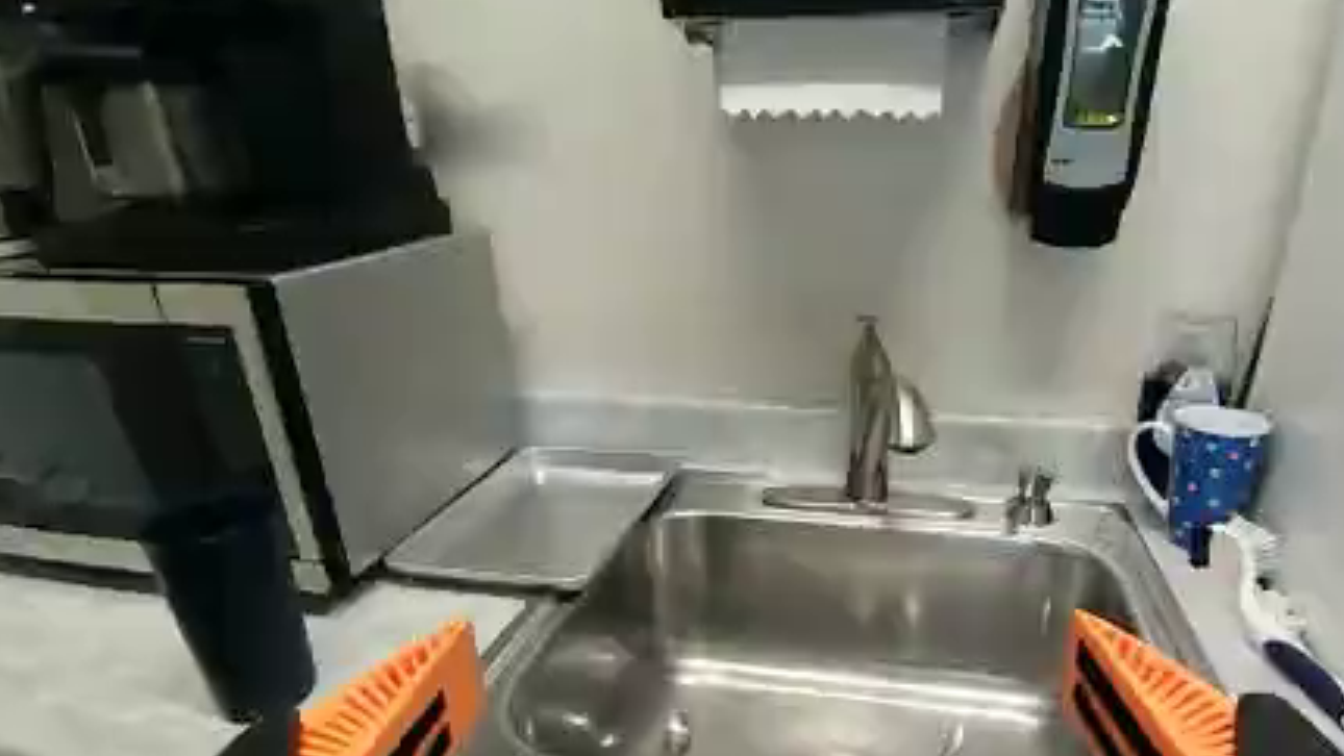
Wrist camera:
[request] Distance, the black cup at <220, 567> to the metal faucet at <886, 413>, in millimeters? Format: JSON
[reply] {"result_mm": 634}
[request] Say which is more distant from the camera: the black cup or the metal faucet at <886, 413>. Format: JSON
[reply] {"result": "metal faucet"}
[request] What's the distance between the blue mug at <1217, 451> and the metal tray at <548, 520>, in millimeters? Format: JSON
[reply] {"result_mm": 742}
